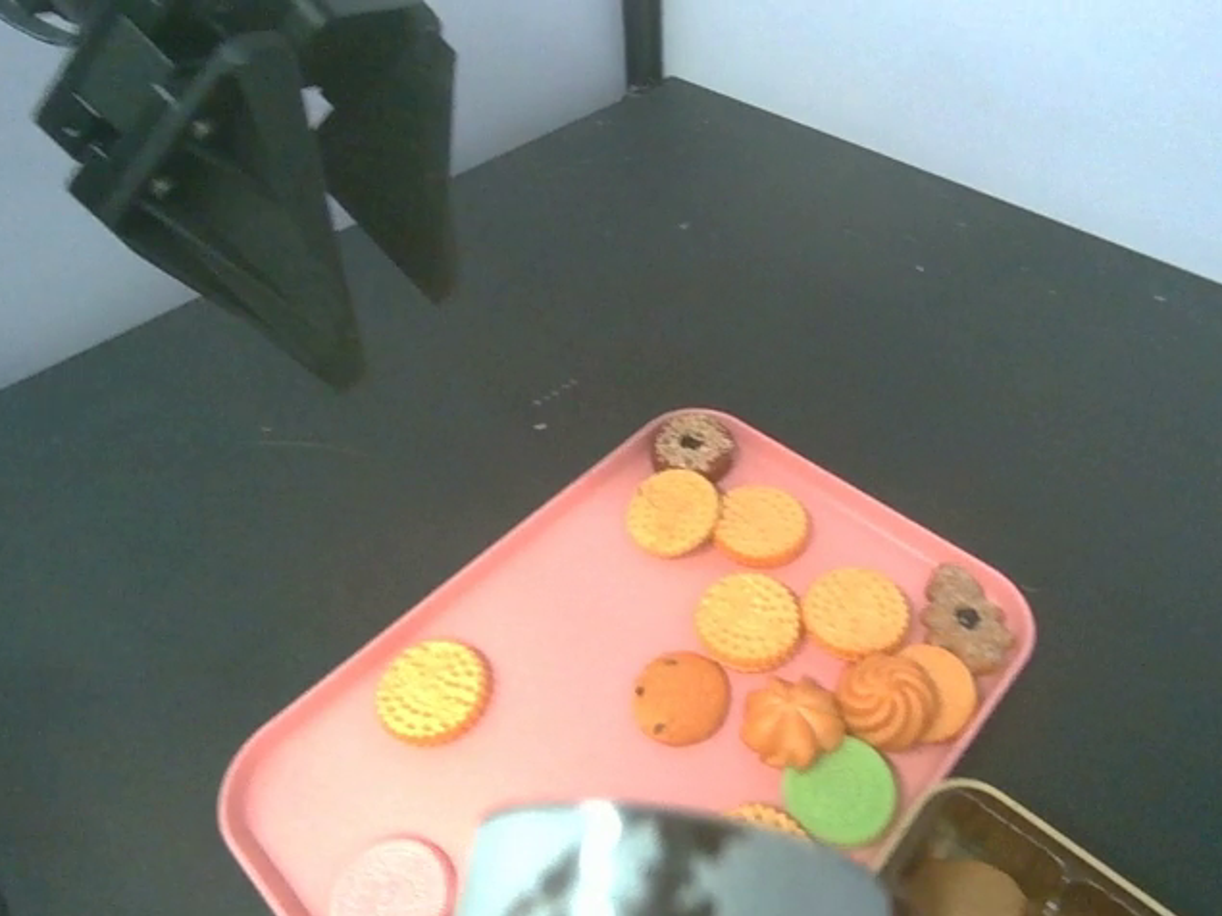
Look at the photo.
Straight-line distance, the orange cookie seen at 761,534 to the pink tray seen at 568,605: 9.8 centimeters.
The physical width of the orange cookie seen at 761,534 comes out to 4.3 centimeters.
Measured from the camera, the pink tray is 39.1 centimeters away.
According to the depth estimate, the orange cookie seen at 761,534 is 40.4 centimeters from the camera.
